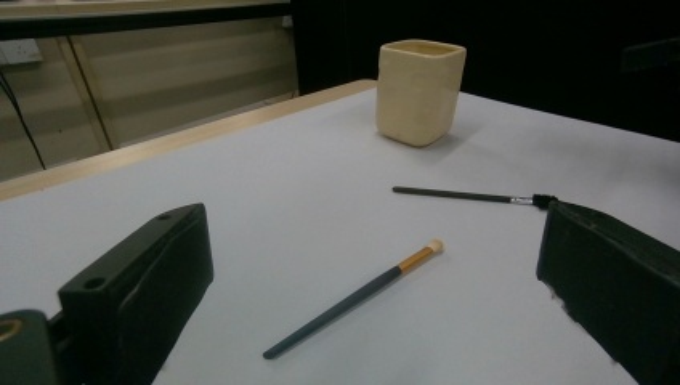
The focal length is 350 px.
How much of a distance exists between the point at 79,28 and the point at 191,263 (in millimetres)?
1079

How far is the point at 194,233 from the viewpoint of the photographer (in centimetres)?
8.1

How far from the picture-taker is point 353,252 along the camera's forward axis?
275mm

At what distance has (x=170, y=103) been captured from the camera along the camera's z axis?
1.48 meters

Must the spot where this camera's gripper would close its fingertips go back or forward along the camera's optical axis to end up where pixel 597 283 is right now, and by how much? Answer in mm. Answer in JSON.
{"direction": "back", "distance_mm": 42}

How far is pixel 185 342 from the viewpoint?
207mm

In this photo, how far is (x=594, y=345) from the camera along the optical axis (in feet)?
0.69

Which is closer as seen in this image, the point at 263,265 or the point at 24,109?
the point at 263,265

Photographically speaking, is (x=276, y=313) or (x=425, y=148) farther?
(x=425, y=148)

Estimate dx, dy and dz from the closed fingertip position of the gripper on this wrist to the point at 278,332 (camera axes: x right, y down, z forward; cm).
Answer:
(-4.8, 7.9, 10.0)

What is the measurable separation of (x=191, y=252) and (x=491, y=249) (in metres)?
0.26

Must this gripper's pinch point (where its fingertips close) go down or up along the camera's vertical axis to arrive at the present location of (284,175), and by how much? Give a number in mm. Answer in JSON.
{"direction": "up", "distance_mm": 26}

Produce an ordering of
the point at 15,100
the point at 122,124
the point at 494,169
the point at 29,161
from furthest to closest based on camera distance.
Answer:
the point at 122,124 > the point at 29,161 > the point at 15,100 > the point at 494,169

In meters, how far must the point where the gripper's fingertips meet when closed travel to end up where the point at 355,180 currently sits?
0.25

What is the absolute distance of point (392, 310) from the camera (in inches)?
9.01

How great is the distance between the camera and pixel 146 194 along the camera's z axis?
1.106 feet

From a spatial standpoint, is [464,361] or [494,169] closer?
[464,361]

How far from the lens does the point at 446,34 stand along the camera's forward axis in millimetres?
980

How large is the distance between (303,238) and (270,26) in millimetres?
1648

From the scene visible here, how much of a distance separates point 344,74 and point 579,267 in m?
1.38

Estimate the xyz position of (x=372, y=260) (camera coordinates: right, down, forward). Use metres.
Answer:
(0.025, 0.052, 0.267)

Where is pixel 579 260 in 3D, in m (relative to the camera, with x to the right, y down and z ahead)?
(0.053, 0.015, 0.076)

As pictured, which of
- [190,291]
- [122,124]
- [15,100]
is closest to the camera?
[190,291]

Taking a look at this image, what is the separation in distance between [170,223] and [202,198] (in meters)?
0.27

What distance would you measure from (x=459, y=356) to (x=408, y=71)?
29.5cm

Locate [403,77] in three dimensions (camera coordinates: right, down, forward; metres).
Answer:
(0.071, -0.130, 0.392)

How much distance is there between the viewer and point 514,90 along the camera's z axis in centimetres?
88.7
